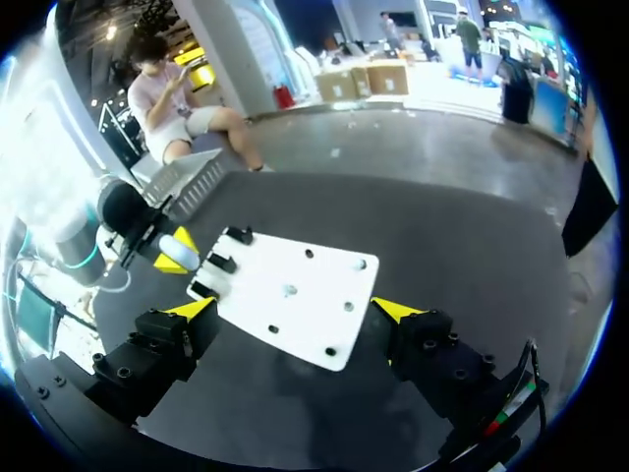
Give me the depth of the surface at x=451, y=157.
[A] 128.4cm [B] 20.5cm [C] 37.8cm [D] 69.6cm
[A] 128.4cm
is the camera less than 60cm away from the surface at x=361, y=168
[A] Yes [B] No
[B] No
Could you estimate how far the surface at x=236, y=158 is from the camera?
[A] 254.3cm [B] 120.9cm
[B] 120.9cm
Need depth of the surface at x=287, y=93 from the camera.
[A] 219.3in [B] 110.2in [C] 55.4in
[B] 110.2in
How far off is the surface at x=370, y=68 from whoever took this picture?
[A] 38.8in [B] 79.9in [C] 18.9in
[B] 79.9in
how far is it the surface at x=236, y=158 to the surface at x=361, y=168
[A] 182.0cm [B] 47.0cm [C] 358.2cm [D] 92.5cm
[D] 92.5cm
